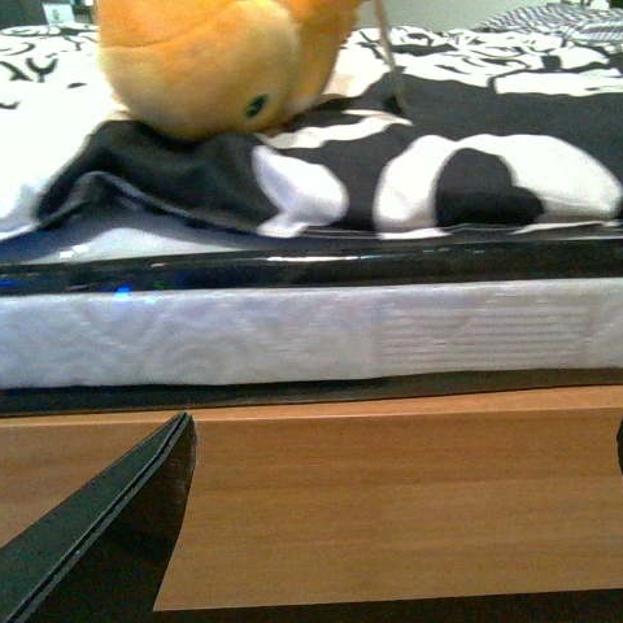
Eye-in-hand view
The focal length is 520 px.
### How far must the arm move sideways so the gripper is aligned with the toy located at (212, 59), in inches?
For the toy located at (212, 59): 3.3 in left.

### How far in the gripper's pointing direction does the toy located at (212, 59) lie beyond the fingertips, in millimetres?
Estimated 212 mm.

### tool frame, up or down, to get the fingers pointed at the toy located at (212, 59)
Go up.

